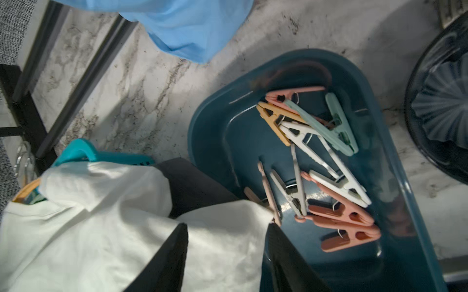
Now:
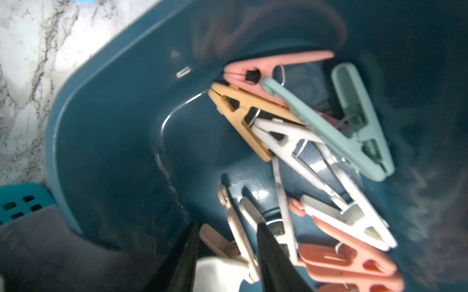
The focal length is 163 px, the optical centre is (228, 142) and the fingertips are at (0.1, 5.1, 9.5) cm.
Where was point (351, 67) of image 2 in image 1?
[333, 95]
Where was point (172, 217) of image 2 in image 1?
[228, 181]
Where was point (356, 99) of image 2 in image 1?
[335, 111]
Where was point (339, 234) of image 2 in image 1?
[332, 193]
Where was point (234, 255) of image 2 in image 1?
[265, 205]
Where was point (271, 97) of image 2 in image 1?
[291, 109]
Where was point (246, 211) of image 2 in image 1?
[274, 177]
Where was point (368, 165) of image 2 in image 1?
[342, 146]
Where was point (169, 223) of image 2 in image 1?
[227, 182]
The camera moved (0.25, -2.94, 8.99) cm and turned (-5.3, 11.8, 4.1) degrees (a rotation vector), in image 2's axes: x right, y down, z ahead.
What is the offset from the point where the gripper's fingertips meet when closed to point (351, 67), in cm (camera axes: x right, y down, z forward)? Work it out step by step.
Same point in image 1: (333, 95)
Lens distortion: small
Corrected for the turn = (333, 95) rotated by (5.3, -11.8, -4.1) degrees = (289, 78)
Shift in x = 289 - 351 = -62 px
Pixels from centre = 289 - 228 = 61 px
Depth = (focal length * move right - pixels from centre * move ahead) / shift = (163 * 0.25 - 61 * 8.99) / (-62) = (40.75 - 548.39) / (-62) = -507.64 / (-62) = 8.2 cm
Right of the camera: about 6.2 cm
Down from the camera: about -3.5 cm
From the fingertips = (right, down, depth) - fingertips = (6.2, -3.5, 8.2) - (0.1, 5.1, 9.5) = (6.1, -8.6, -1.3) cm
Is that point where the fingertips would close? no
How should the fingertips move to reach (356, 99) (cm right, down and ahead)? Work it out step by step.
Same point in image 1: (335, 111)
Lens distortion: small
Corrected for the turn = (335, 111) rotated by (5.3, -11.8, -4.1) degrees = (291, 93)
Shift in x = 291 - 356 = -65 px
Pixels from centre = 291 - 228 = 63 px
Depth = (focal length * move right - pixels from centre * move ahead) / shift = (163 * 0.25 - 63 * 8.99) / (-65) = (40.75 - 566.37) / (-65) = -525.62 / (-65) = 8.1 cm
Right of the camera: about 6.4 cm
Down from the camera: about -1.9 cm
From the fingertips = (right, down, depth) - fingertips = (6.4, -1.9, 8.1) - (0.1, 5.1, 9.5) = (6.3, -7.0, -1.4) cm
Is that point where the fingertips would close? no
